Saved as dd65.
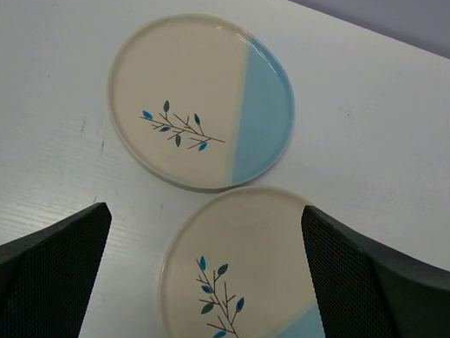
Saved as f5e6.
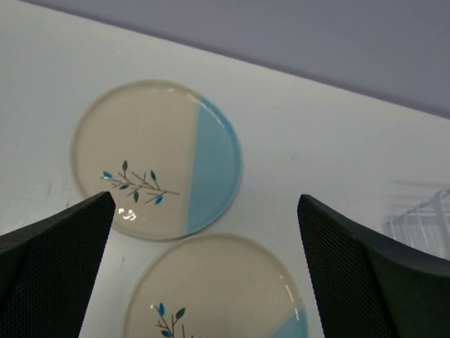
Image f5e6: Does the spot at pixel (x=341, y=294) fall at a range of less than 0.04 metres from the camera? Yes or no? No
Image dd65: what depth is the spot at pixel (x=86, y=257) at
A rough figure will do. ~0.12 metres
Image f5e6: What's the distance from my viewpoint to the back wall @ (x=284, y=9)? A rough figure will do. ~0.41 metres
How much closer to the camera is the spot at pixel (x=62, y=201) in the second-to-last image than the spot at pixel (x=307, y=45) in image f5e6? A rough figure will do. 0.16 metres
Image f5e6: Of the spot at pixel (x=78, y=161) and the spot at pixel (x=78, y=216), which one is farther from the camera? The spot at pixel (x=78, y=161)
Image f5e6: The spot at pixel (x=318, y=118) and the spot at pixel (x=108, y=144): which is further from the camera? The spot at pixel (x=318, y=118)
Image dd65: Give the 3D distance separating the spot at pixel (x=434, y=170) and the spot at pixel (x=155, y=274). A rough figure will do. ~0.37 metres
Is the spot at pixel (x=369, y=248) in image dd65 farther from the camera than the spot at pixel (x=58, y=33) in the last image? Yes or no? No
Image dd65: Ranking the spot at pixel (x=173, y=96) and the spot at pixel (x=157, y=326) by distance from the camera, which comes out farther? The spot at pixel (x=173, y=96)
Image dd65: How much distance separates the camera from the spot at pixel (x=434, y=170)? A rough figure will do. ~0.44 metres
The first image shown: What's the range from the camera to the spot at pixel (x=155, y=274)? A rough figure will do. ~0.32 metres
